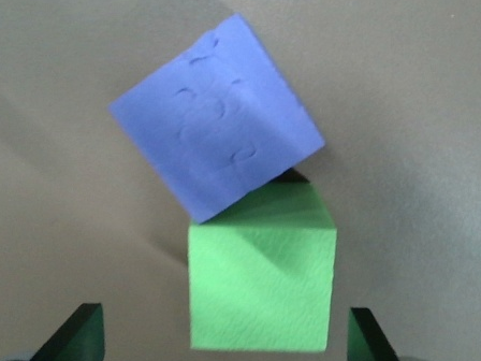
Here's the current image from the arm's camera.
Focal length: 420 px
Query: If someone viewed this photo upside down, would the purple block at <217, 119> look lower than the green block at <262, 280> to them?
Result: Yes
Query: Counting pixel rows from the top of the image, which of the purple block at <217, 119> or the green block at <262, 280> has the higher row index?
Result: The green block
